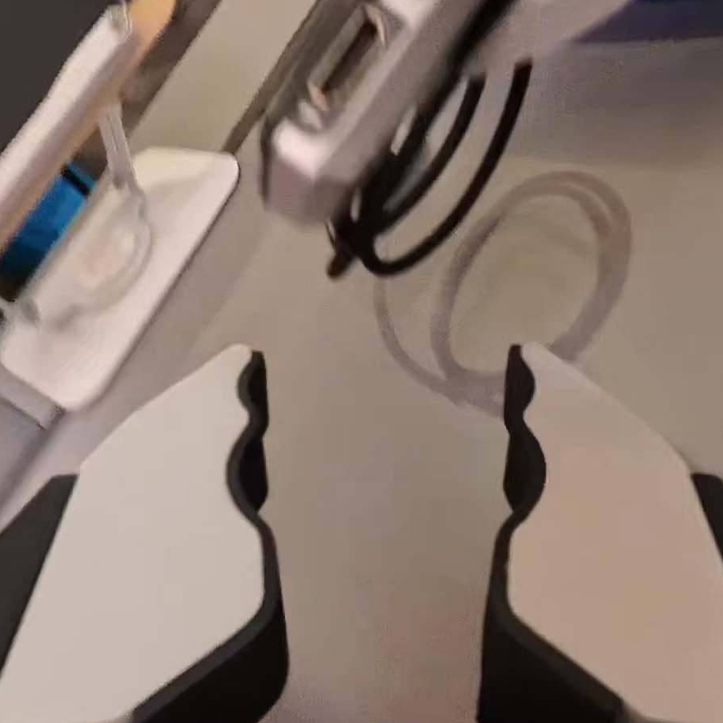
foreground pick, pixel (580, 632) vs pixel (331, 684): Pixel (580, 632).
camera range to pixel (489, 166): 340 mm.
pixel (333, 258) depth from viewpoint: 391 mm.
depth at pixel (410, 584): 271 mm.
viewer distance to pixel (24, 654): 67 mm.
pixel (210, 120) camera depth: 574 mm.
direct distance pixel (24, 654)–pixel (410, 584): 221 mm.
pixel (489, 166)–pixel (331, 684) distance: 262 mm.
